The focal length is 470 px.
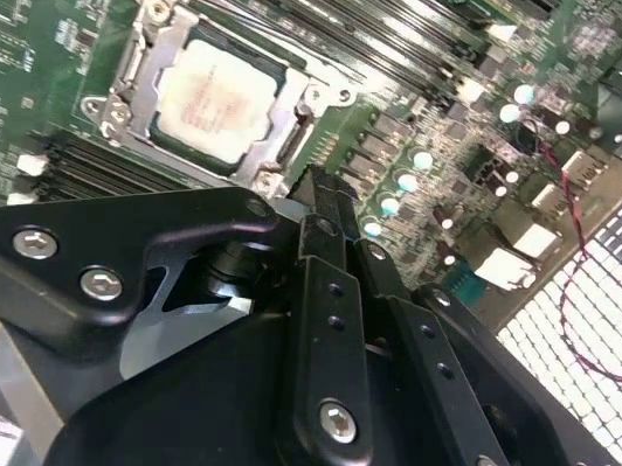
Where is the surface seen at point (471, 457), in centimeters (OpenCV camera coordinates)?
(2.3, 3.2, 6.8)

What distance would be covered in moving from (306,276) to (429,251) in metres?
0.165

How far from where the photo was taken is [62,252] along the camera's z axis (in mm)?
69

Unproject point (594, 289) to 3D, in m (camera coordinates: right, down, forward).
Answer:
(0.114, 0.023, 0.191)

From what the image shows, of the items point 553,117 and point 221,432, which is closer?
point 221,432

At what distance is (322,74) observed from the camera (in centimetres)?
19.3

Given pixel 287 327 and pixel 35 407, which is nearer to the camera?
pixel 35 407

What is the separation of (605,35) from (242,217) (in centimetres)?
18.2

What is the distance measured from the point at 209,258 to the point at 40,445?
50 millimetres

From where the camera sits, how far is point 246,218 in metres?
0.104

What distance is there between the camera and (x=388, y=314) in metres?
0.099

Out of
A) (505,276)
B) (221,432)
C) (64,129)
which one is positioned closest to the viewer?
(221,432)

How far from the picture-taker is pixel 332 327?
82 millimetres

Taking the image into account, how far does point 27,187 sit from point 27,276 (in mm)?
156

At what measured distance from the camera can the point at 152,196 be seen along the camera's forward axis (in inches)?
3.66

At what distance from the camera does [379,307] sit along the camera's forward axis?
10.4 cm

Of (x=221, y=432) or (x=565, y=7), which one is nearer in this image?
(x=221, y=432)

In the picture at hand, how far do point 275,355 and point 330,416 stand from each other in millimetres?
17

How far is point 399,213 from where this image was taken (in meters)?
0.232

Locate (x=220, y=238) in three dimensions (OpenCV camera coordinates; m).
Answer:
(-0.019, 0.001, 0.099)

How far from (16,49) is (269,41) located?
0.103 metres

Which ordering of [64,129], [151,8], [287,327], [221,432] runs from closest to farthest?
[221,432], [287,327], [151,8], [64,129]

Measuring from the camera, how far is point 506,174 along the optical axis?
212mm
